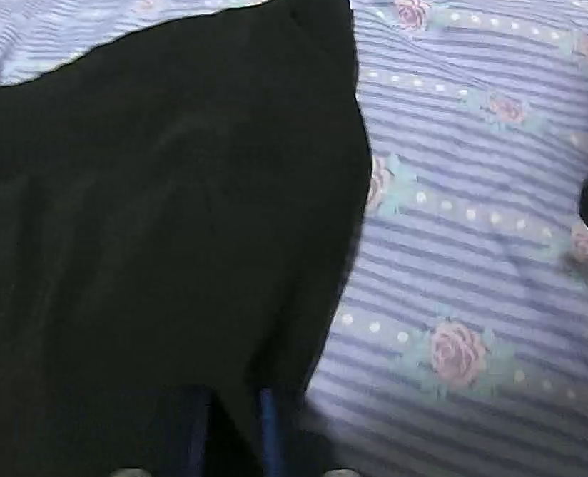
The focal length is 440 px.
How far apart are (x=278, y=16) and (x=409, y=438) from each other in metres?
0.182

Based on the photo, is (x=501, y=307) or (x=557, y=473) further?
(x=501, y=307)

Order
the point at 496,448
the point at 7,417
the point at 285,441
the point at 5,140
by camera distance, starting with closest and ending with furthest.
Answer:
the point at 285,441 → the point at 496,448 → the point at 7,417 → the point at 5,140

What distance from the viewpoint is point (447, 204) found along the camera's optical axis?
145 millimetres

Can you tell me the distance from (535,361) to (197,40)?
0.198 metres

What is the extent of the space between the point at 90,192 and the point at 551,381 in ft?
0.617

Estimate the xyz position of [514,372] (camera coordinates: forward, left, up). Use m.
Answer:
(0.116, -0.067, -0.038)

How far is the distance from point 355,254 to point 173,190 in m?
0.072

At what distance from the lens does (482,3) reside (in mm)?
182

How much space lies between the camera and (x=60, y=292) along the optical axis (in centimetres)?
15.1

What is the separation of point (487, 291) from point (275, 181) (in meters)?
0.080

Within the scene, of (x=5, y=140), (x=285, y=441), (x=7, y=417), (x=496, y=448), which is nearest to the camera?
(x=285, y=441)

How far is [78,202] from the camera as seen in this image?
0.569 feet

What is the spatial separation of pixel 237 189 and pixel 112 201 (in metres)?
0.056

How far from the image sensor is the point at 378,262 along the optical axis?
142 millimetres

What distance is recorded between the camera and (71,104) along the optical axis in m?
0.209

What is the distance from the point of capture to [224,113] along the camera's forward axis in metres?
0.171

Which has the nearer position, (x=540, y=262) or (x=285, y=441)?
(x=285, y=441)

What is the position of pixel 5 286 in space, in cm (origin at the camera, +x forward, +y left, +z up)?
(16.3, 12.6, -1.9)

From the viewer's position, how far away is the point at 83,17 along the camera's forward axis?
281 millimetres

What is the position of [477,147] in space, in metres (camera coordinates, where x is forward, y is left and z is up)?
(0.151, -0.068, 0.035)

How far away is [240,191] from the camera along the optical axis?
15.4 cm

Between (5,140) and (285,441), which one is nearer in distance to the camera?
(285,441)
